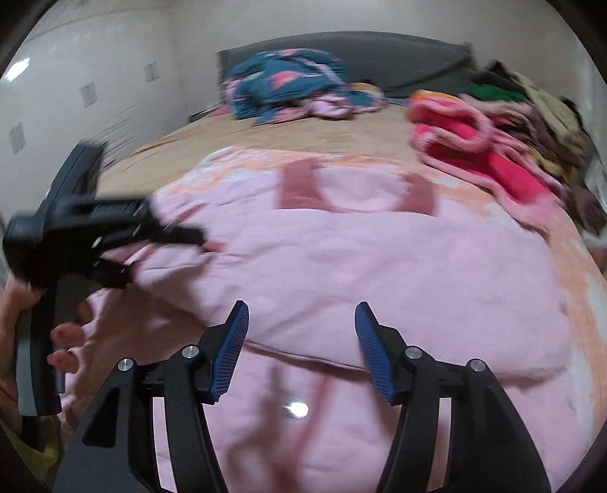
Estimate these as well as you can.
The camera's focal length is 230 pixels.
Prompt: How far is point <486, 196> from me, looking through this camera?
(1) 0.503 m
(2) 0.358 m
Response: 2

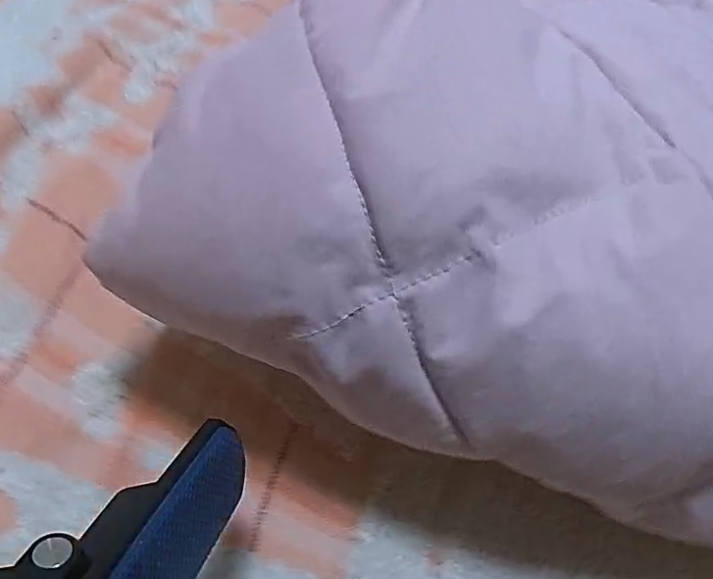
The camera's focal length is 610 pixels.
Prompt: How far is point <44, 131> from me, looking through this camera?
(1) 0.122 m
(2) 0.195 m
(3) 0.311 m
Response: 2

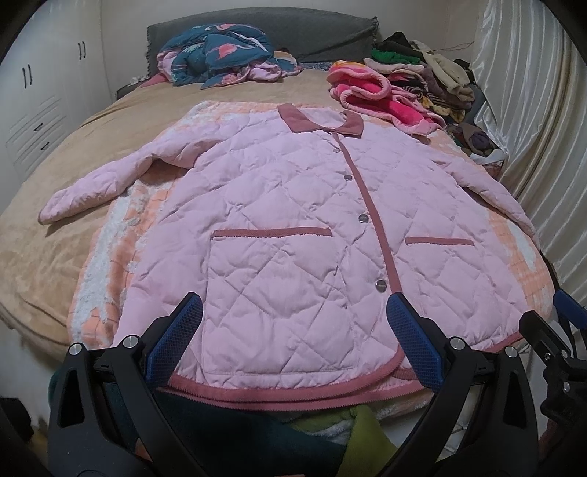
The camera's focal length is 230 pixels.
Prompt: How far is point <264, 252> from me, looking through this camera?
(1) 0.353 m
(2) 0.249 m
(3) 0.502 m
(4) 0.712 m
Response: 2

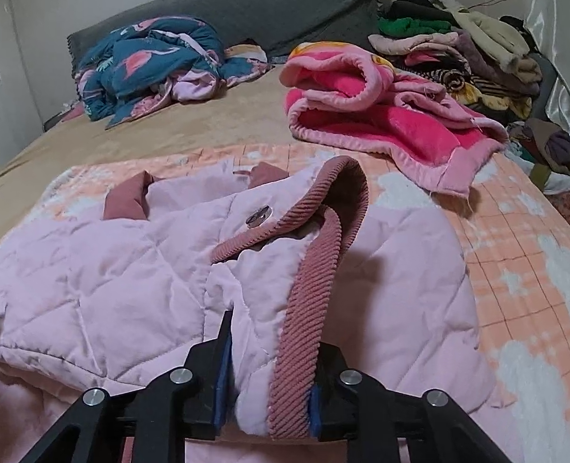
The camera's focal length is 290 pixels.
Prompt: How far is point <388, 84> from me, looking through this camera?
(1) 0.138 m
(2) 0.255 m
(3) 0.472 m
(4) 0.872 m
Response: 3

